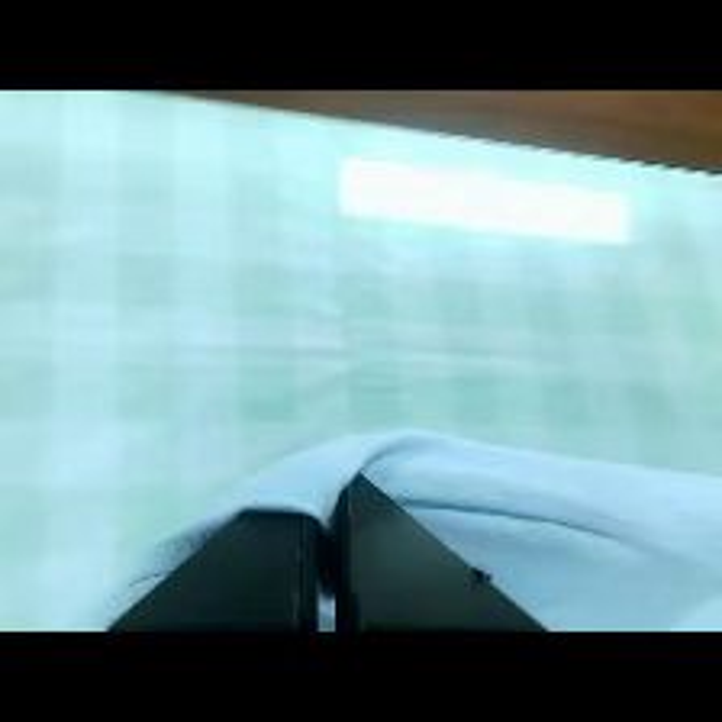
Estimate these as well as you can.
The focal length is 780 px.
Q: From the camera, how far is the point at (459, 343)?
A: 22.8 in
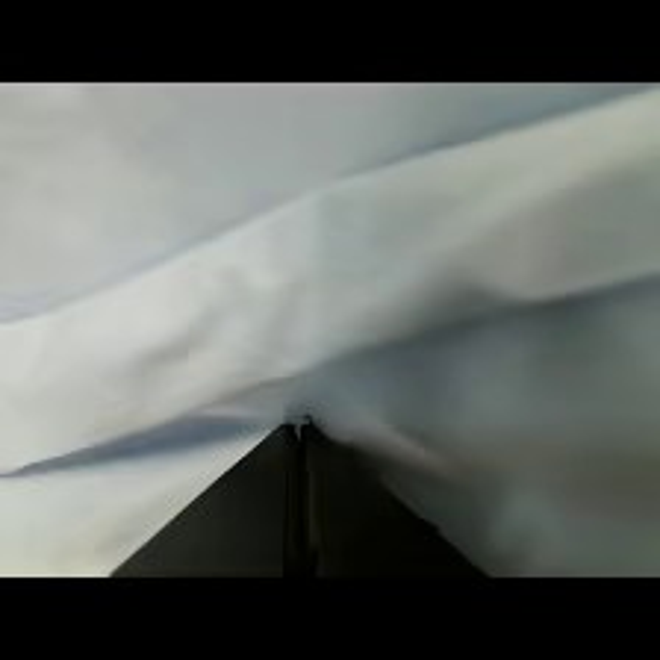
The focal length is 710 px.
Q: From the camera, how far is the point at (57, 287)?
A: 7.0 in
